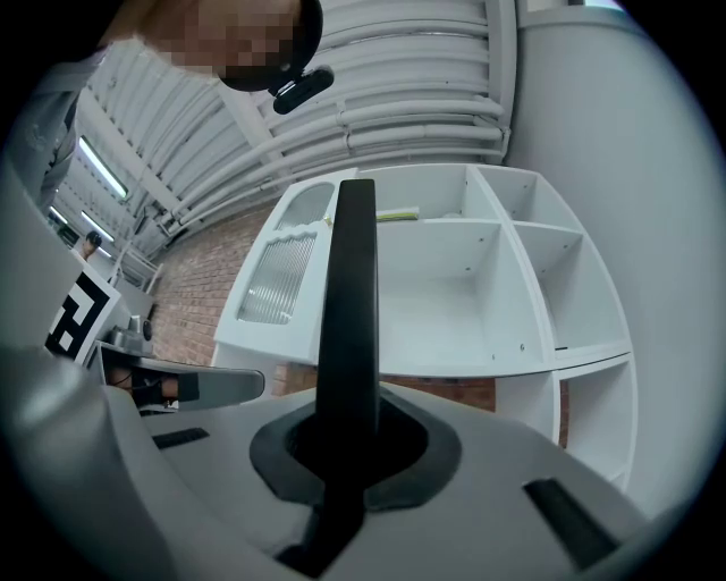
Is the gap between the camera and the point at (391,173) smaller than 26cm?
No
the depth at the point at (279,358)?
Roughly 29.5cm
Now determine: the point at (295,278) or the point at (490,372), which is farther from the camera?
The point at (295,278)
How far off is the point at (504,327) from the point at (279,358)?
Roughly 49.4cm
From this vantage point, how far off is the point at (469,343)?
Roughly 45.2cm
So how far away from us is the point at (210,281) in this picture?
Roughly 104.7cm
